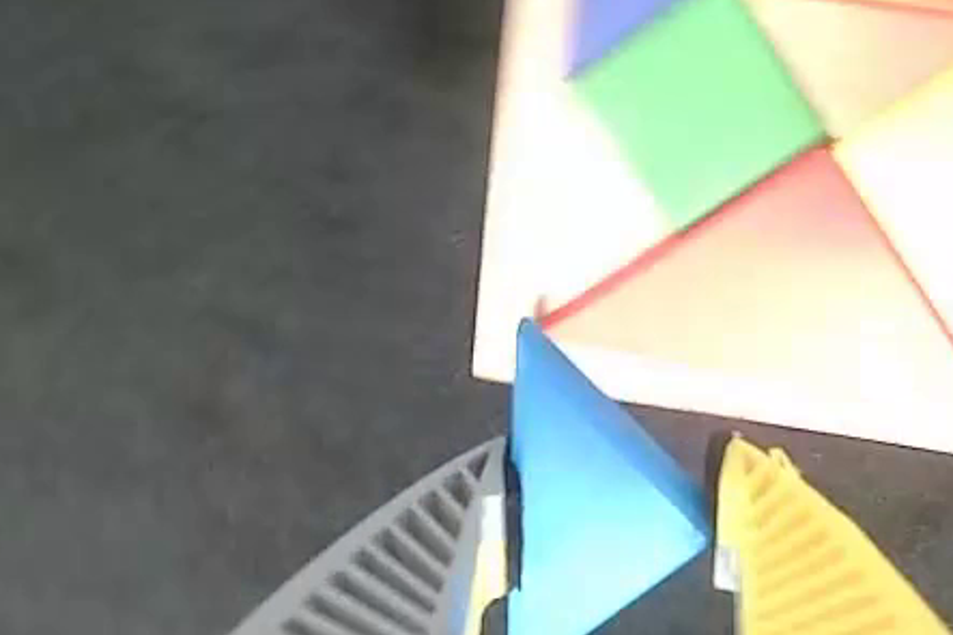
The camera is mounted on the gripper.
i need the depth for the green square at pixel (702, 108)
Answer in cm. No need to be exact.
19
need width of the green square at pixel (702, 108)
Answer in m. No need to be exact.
0.03
